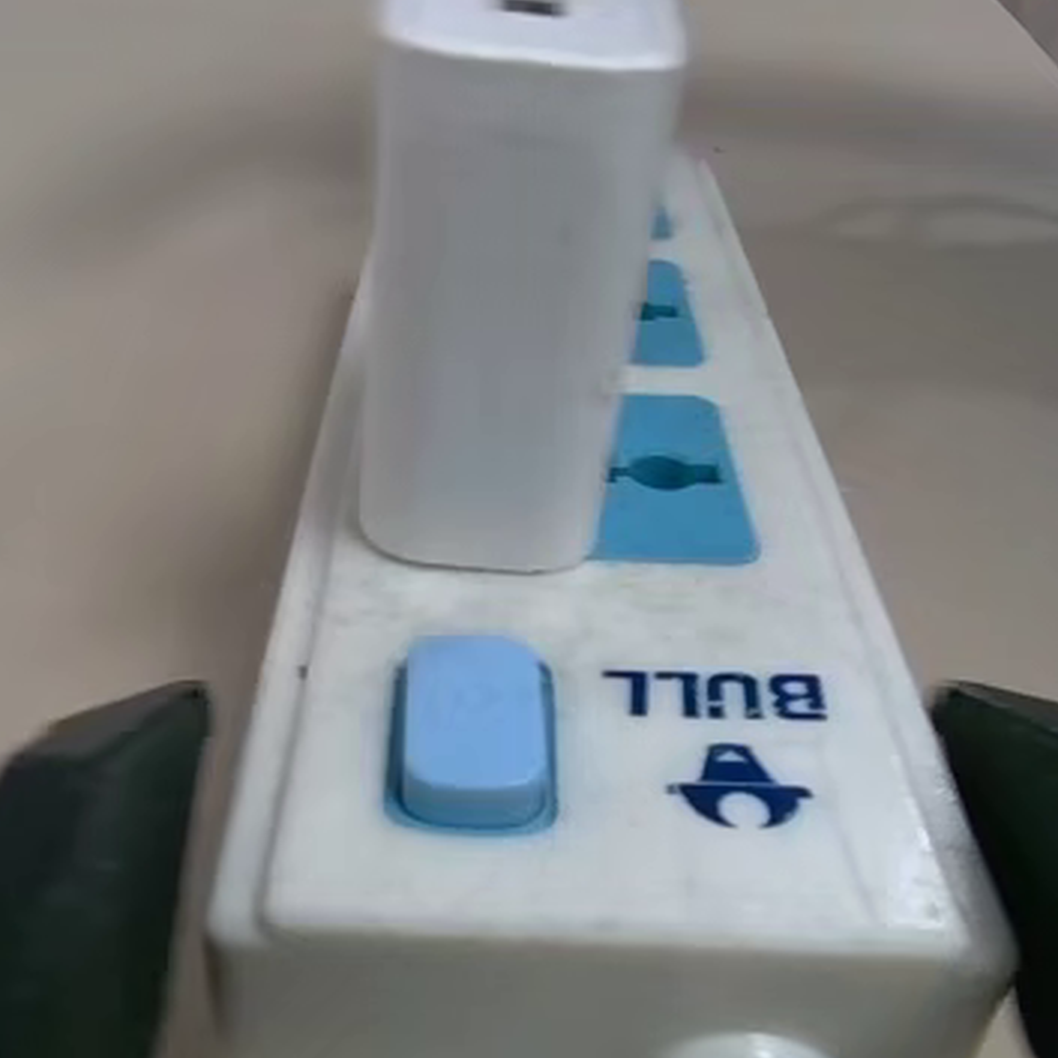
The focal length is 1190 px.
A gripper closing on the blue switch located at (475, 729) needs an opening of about 1.3 cm.
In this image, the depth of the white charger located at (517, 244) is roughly 8.7 cm.
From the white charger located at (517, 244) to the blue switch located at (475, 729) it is 3.7 cm.
